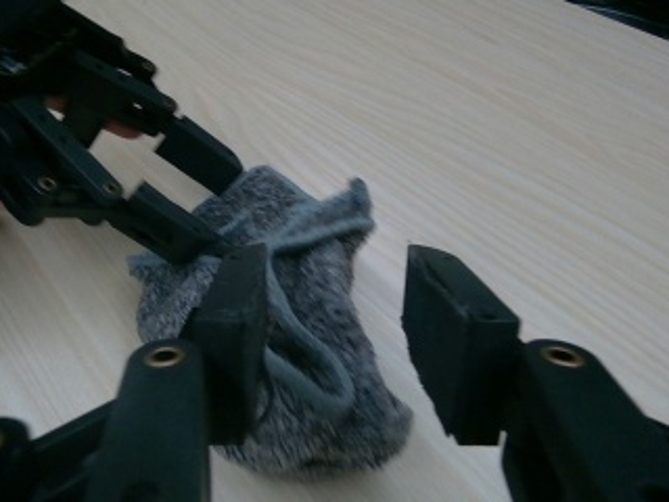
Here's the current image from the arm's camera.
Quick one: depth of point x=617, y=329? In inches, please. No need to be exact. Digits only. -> 9
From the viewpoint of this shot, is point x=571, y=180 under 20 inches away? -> yes
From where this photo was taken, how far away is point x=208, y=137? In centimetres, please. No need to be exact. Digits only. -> 22
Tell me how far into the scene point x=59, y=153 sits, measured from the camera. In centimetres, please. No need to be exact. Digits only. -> 15
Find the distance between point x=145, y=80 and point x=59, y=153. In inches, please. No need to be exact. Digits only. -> 3
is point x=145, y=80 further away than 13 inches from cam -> no
